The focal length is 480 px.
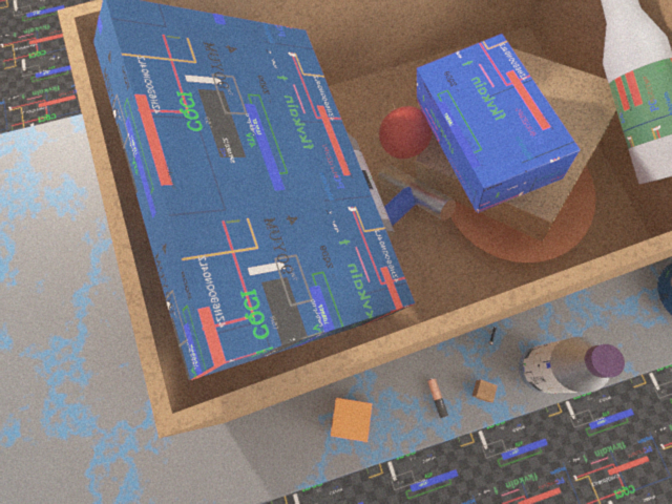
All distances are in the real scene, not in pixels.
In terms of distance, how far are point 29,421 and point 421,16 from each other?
68.2 centimetres

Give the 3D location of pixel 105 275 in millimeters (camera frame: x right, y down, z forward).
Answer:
(-290, 30, 600)

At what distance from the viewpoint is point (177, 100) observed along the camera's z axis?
363 mm

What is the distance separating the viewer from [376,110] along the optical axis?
673 millimetres

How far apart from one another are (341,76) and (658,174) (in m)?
0.407

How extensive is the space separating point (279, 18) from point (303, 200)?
0.865 ft

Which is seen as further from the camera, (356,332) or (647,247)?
(356,332)

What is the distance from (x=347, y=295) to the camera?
379mm

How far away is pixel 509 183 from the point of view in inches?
17.77

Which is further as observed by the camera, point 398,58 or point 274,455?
point 398,58

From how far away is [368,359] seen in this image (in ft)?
1.177

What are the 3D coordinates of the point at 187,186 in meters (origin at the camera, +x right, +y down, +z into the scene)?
(-0.106, -0.047, 0.339)

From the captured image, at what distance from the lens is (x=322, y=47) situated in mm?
604

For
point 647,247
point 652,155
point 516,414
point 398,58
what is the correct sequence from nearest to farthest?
point 647,247, point 652,155, point 516,414, point 398,58

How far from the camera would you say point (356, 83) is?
0.685 meters

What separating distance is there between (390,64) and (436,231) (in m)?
0.257

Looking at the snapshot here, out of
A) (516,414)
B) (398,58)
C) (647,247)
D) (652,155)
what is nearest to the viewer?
(647,247)

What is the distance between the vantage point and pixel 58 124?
0.662 meters

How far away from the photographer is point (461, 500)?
114.4cm

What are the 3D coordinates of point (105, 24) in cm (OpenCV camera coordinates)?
(-18.0, -17.7, 37.2)

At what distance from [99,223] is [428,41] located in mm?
510

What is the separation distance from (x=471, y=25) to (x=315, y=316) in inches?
20.61

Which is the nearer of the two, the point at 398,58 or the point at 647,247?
the point at 647,247
